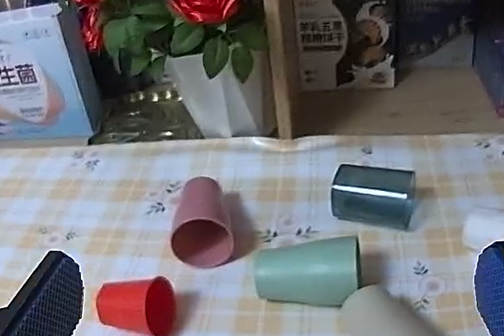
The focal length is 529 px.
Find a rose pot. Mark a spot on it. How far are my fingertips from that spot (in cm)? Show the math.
Where the fingertips would meet: at (277, 262), depth ≈ 12.9 cm
Rose pot: at (210, 97), depth ≈ 75.2 cm
Ahead = object depth - fingertip depth = 75.2 - 12.9 = 62.3 cm
Right of the fingertips ≈ -9.0 cm
Down from the fingertips ≈ -6.6 cm
Straight-line distance = √(ahead² + right² + down²) = √(62.3² + (-9.0)² + (-6.6)²) = 63.3 cm
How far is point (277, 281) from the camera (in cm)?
50.9
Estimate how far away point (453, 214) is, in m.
0.620
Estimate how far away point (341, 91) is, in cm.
94.9
